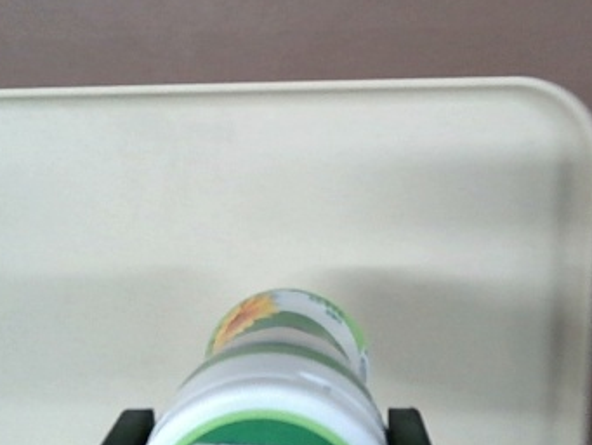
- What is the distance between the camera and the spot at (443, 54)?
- Estimated at 10.4 inches.
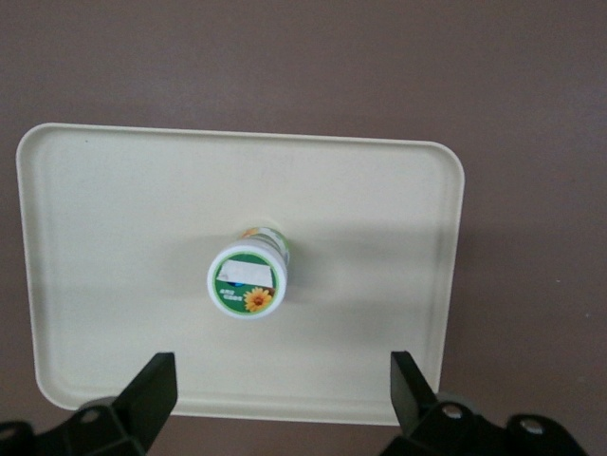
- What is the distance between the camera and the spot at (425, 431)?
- Estimated at 3.4 inches.
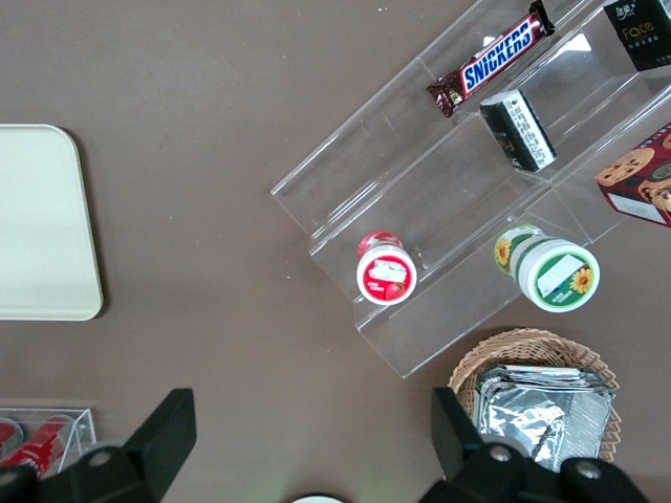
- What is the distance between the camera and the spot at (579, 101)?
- Estimated at 17.7 inches.
